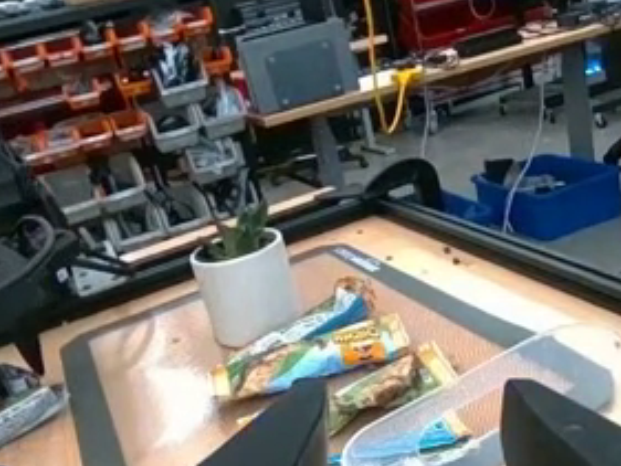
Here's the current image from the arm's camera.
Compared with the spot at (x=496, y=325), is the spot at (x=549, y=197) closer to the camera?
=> no
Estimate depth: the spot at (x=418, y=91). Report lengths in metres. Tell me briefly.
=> The spot at (x=418, y=91) appears at a camera distance of 2.48 m.
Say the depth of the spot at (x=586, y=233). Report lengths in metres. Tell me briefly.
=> In camera coordinates, the spot at (x=586, y=233) has a depth of 2.72 m.
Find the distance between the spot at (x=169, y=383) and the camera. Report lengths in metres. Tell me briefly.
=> The z-distance from the camera to the spot at (x=169, y=383) is 0.54 m.
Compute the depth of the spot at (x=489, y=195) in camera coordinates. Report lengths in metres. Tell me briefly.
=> Along the camera's viewing axis, the spot at (x=489, y=195) is 2.91 m out.
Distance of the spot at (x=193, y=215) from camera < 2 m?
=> no
